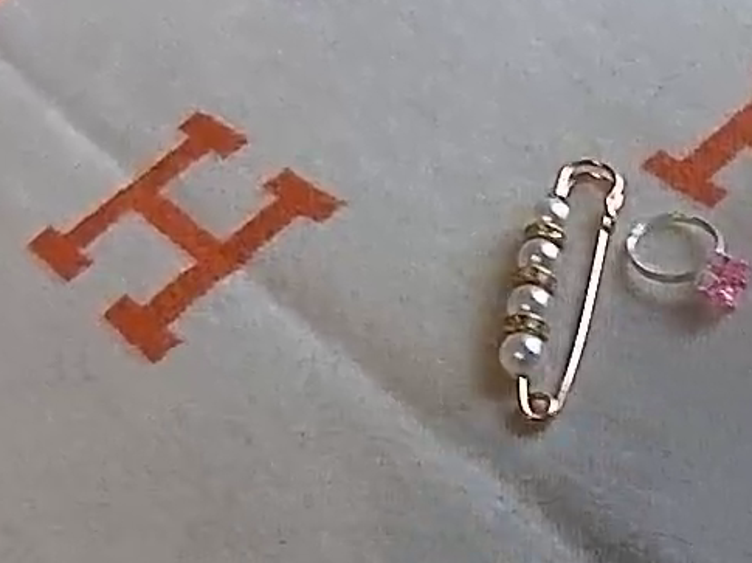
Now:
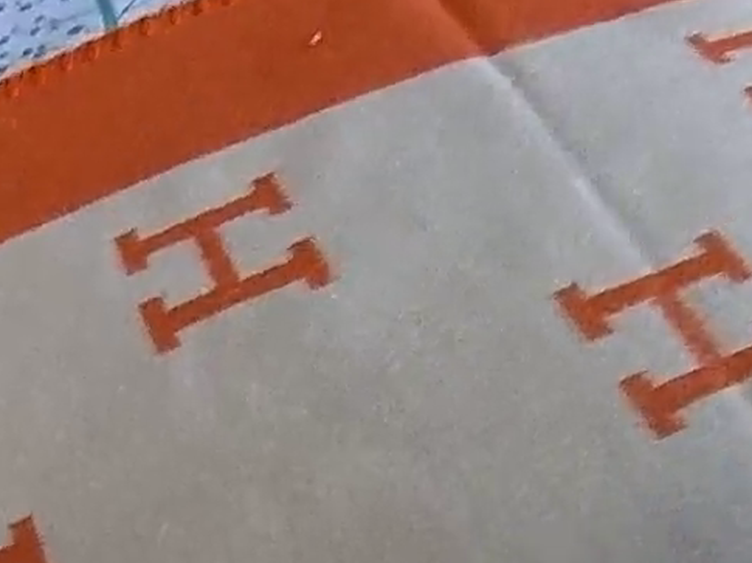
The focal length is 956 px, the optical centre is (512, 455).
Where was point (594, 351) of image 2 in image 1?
[73, 291]
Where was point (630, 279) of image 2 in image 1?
[107, 198]
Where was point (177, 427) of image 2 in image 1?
out of view
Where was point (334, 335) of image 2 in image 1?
out of view
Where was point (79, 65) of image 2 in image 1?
out of view
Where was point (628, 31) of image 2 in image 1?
out of view
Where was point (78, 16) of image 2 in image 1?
out of view
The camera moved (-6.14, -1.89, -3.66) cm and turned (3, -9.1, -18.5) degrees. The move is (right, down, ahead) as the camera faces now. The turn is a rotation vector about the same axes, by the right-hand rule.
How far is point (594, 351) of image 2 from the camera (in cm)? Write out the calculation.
In image 1: (73, 291)
Lens distortion: too large to triangulate
Estimated depth ≈ 21.2 cm
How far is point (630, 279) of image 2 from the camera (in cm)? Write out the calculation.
In image 1: (107, 198)
Lens distortion: too large to triangulate
Estimated depth ≈ 22.1 cm
